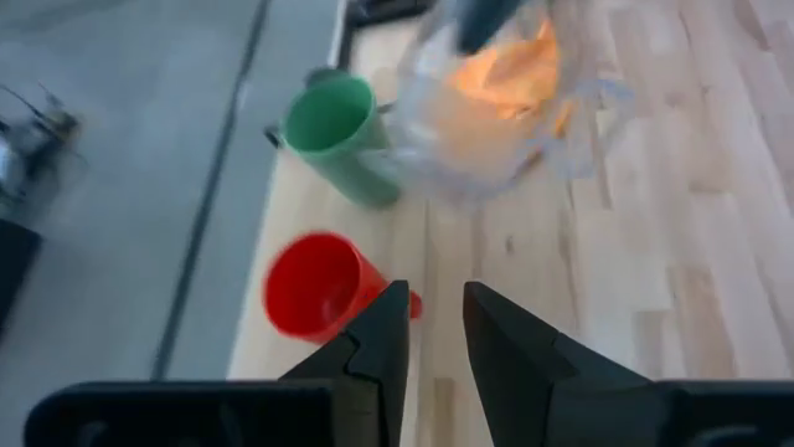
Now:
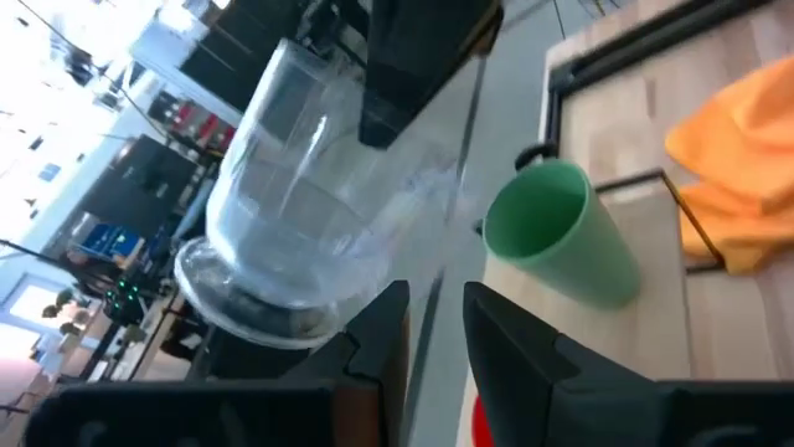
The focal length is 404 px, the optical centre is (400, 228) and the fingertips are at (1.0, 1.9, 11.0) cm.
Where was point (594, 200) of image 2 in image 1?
[375, 114]
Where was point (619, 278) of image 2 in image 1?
[385, 183]
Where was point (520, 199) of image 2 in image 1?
[315, 105]
